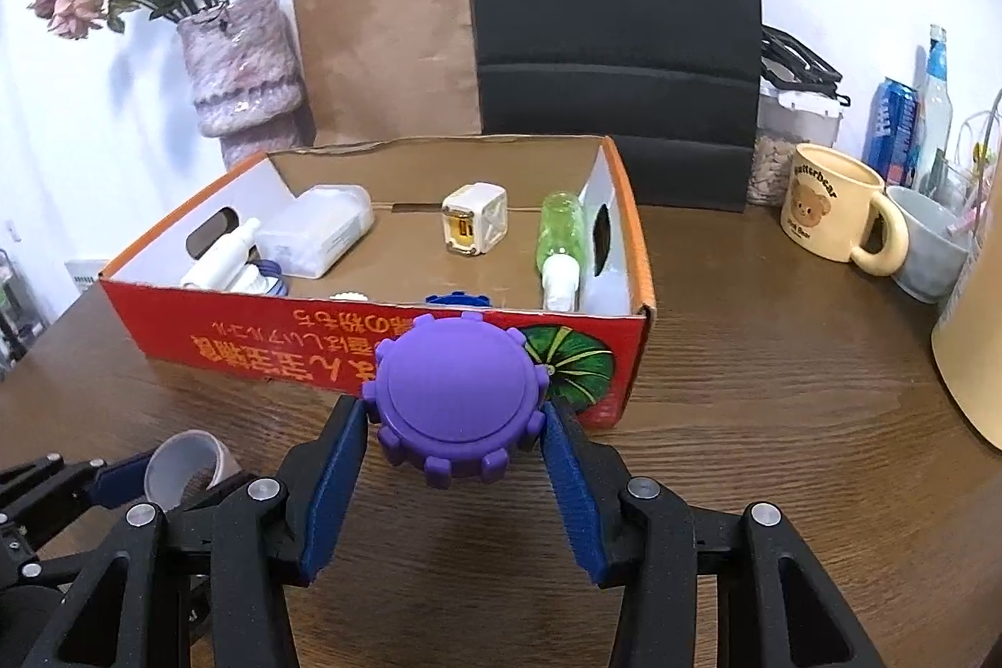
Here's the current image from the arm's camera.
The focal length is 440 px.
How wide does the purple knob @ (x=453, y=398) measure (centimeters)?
4.8 centimeters

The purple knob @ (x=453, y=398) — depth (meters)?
0.114 meters

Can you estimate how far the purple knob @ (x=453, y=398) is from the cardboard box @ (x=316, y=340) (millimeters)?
99 millimeters

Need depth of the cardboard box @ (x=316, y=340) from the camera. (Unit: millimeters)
190 millimeters

